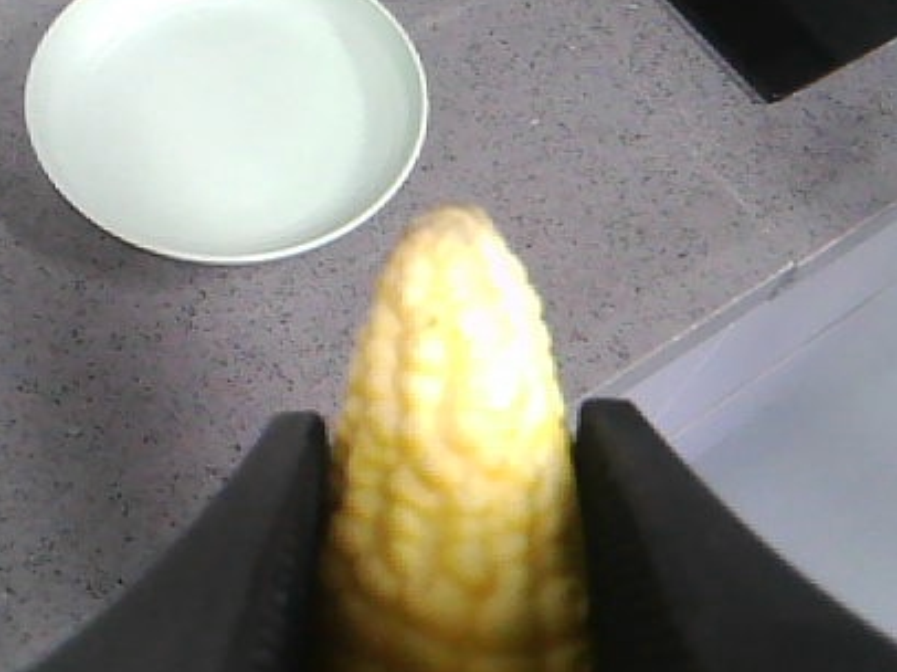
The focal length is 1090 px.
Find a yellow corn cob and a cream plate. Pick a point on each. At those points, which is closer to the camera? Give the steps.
Yellow corn cob: at (454, 600), depth ≈ 10.2 cm
Cream plate: at (226, 98), depth ≈ 56.8 cm
Comparison: 10.2 < 56.8
Closer to the camera: yellow corn cob
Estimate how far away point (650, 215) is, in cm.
57.3
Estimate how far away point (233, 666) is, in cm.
7.1
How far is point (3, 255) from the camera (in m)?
0.51
